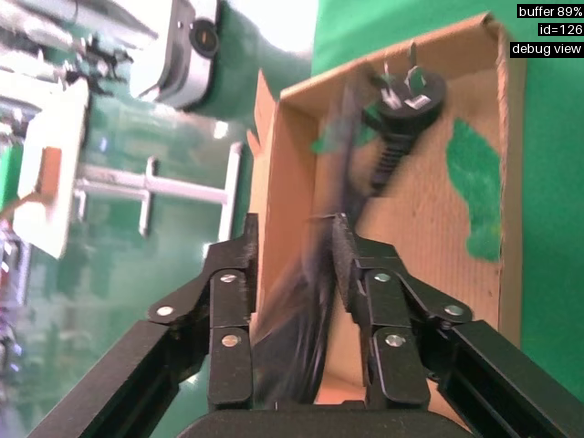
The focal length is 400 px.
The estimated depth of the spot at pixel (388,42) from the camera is 1.1 feet.
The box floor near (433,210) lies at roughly 0.9 feet from the camera.
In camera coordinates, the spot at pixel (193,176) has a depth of 6.8 feet.
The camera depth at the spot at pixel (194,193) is 5.1 feet.
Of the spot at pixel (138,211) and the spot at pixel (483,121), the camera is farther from the spot at pixel (138,211).
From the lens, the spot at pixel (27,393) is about 13.8 feet away.
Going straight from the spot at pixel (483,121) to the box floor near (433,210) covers 0.2 feet.
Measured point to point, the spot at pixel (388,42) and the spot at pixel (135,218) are 8.2 feet apart.
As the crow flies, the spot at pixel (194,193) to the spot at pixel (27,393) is 13.8 feet.
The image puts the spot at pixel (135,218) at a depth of 8.4 feet.
